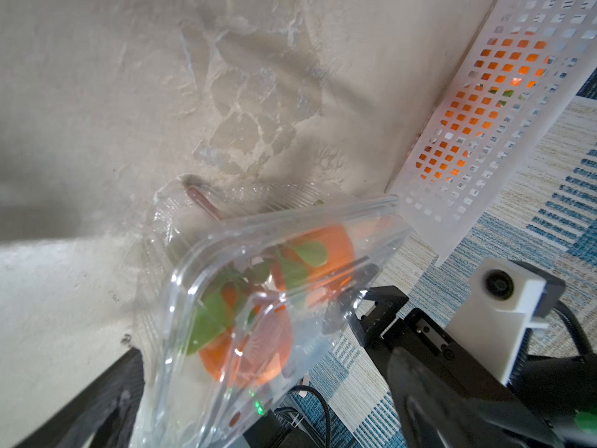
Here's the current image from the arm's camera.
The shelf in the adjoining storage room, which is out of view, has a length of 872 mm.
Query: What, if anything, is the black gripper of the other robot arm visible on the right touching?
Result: It appears to be touching the edge of the clear plastic container.
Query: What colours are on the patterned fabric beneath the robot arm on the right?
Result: Blue and cream.
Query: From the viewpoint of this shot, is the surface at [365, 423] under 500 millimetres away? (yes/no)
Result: No
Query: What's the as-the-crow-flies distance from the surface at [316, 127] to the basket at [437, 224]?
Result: 231 millimetres
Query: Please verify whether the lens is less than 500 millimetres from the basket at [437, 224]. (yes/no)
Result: Yes
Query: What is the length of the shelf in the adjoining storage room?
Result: 872 mm.
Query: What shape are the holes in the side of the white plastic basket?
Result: The holes are roughly square or rectangular.
